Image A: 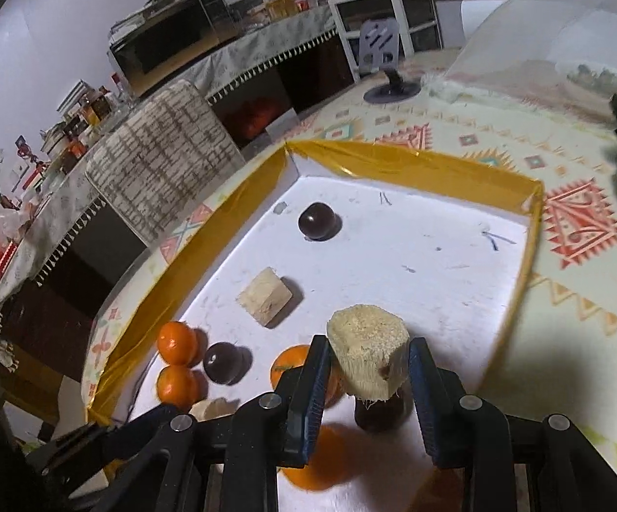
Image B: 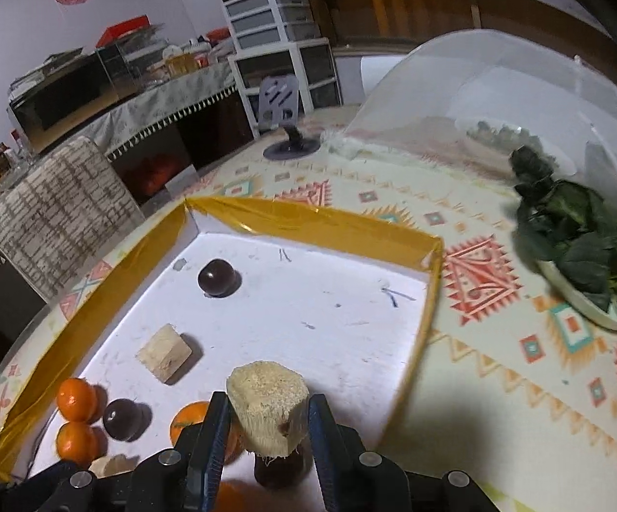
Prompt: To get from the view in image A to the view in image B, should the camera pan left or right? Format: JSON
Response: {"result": "right"}

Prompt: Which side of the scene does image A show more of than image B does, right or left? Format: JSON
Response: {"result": "left"}

